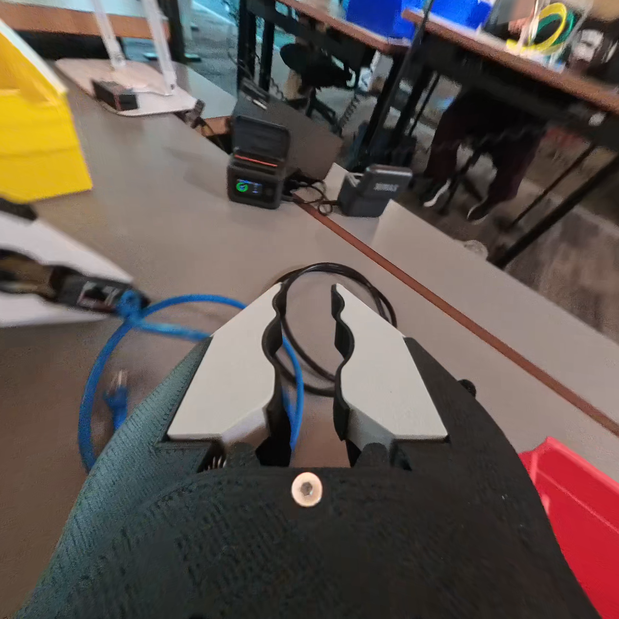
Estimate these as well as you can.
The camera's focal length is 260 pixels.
**Question:** How far does the spot at pixel (543, 583) lie from the point of view of this shot?
(A) 7 centimetres
(B) 13 centimetres
(C) 4 centimetres
**Answer:** C

**Question:** How far does the spot at pixel (532, 341) lie from the point of view of this shot?
(A) 23 centimetres
(B) 35 centimetres
(C) 54 centimetres
(D) 15 centimetres
**Answer:** B

**Question:** How far does the spot at pixel (70, 218) lie from the point of view of this shot?
(A) 20 centimetres
(B) 64 centimetres
(C) 29 centimetres
(D) 43 centimetres
**Answer:** C

**Question:** How far does the spot at pixel (517, 78) lie from the point of view of this shot?
(A) 150 centimetres
(B) 106 centimetres
**Answer:** B

